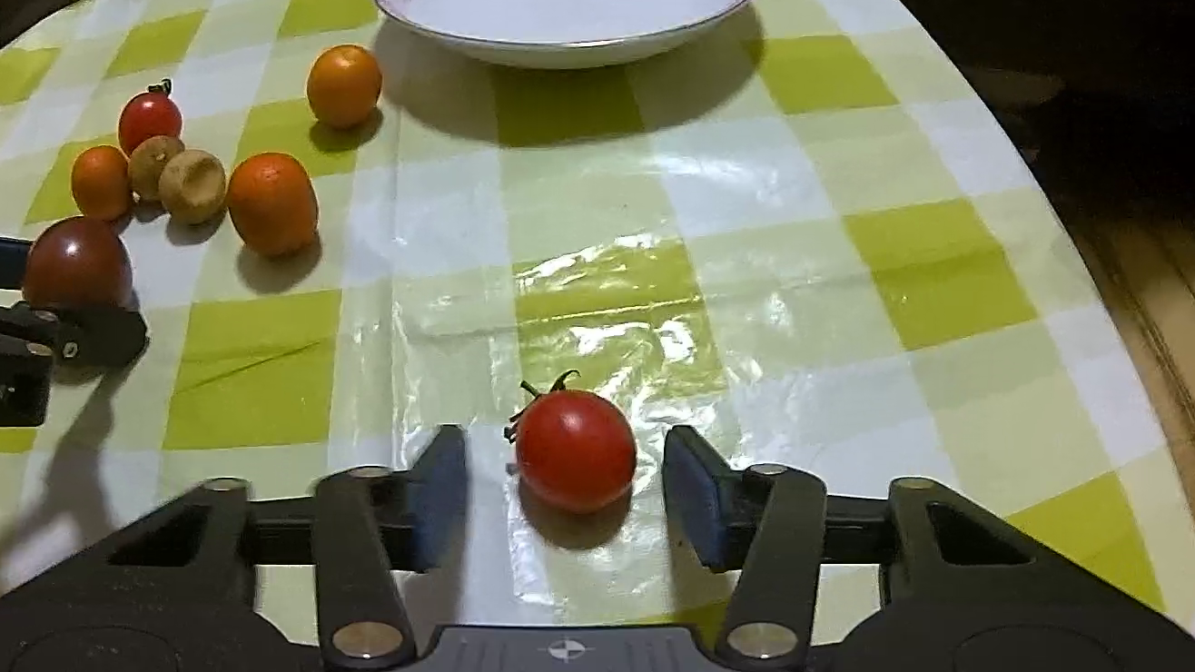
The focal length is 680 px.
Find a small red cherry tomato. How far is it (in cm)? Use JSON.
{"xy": [577, 449], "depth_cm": 14.6}
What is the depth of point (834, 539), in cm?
8.4
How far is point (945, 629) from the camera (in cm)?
5.2
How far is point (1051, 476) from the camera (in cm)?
15.1
